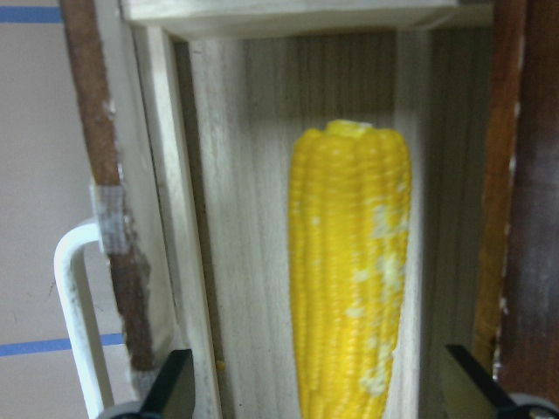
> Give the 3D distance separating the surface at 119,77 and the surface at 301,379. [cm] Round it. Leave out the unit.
15
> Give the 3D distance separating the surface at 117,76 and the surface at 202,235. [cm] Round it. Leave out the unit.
10
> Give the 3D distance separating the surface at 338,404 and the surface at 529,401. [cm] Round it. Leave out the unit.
8
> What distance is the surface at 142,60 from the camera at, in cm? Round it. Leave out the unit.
14
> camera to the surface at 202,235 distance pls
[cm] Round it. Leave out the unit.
21
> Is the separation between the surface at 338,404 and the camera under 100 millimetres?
no
